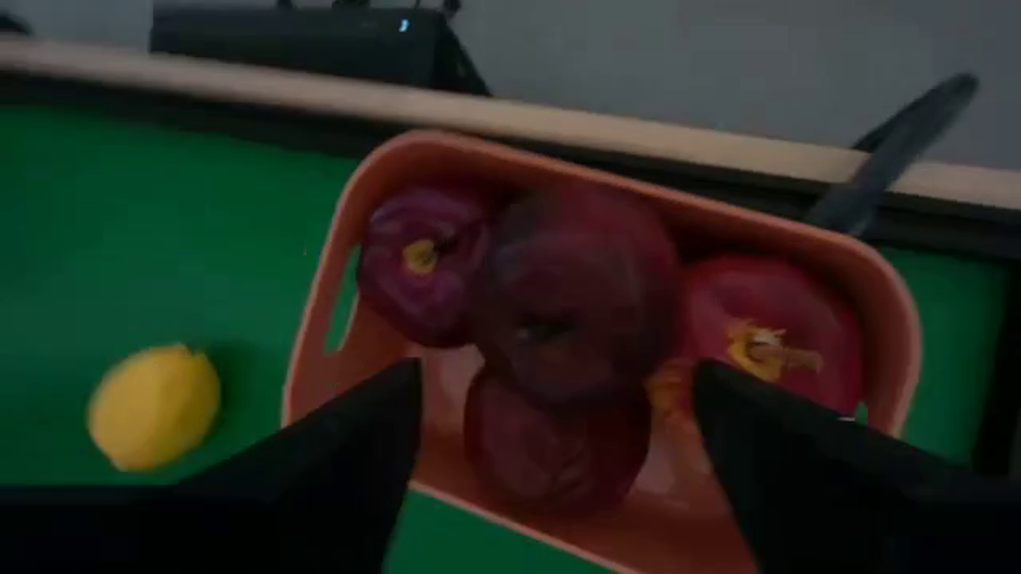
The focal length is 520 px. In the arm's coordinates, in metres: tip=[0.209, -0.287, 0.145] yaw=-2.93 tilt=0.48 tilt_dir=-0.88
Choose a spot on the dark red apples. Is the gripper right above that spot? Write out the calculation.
Dark red apples: at (567, 311)
Where the gripper would land: (588, 362)
Error right in the image ≈ -0.007 m
Error up in the image ≈ 0.016 m
Image right, in the arm's axes = (cos(yaw), sin(yaw)) = (cos(-2.93), sin(-2.93)) = (-0.978, -0.210)
Image up, in the arm's axes = (-sin(yaw), cos(yaw)) = (0.210, -0.978)
Move = error right × image right + error up × image up = -0.007 × (-0.978, -0.210) + 0.016 × (0.210, -0.978) = (0.010, -0.014) m
Target = tip + move = (0.209, -0.287) + (0.010, -0.014) = (0.219, -0.301) m
Length of the move = √(0.010² + (-0.014)²) = 0.017 m
Lined up (within 0.02 m)? 0.017 < 0.02, so yes
